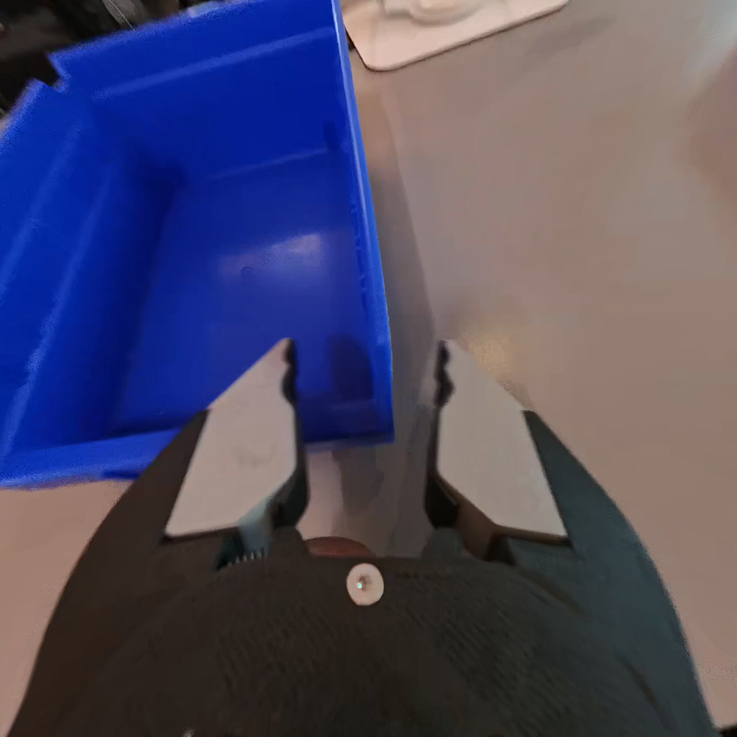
The distance from the camera to the spot at (130, 367) exceeds that to the spot at (715, 498) by 9cm.
The picture puts the blue box located at (361, 207) at a depth of 11cm.
Measured from the camera, the spot at (436, 126) is 28cm away.
The distance between the lens and the spot at (97, 411) is 21cm.
The distance from the camera to the spot at (116, 128) is 26cm.
The spot at (67, 194) is at a depth of 21cm.
The spot at (646, 313) is at a depth of 18cm.
